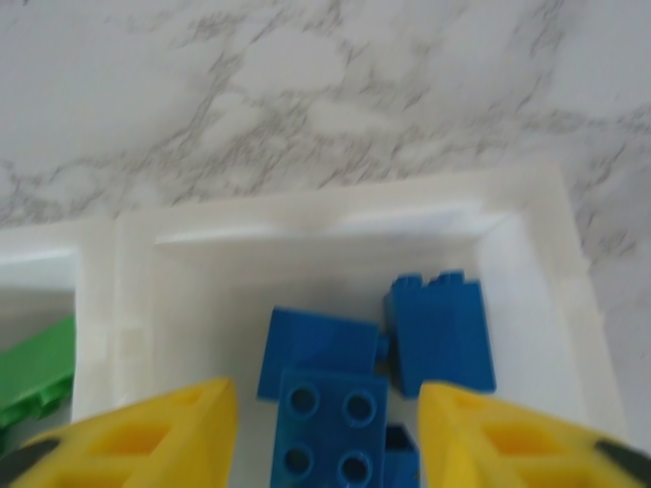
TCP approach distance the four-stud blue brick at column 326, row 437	0.9 centimetres
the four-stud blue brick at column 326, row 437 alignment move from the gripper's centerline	0.1 centimetres left, 2.3 centimetres down
